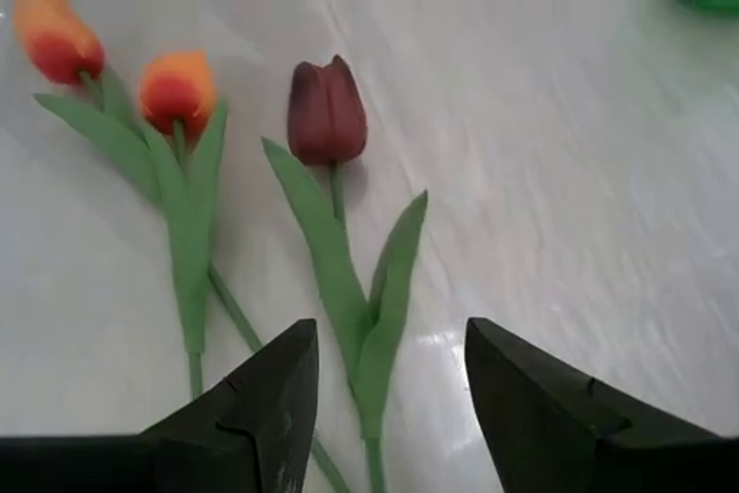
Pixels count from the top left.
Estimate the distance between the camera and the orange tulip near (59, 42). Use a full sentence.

By my estimate, the orange tulip near (59, 42) is 229 mm from the camera.

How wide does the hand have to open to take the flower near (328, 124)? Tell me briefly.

The flower near (328, 124) is roughly 32 mm across.

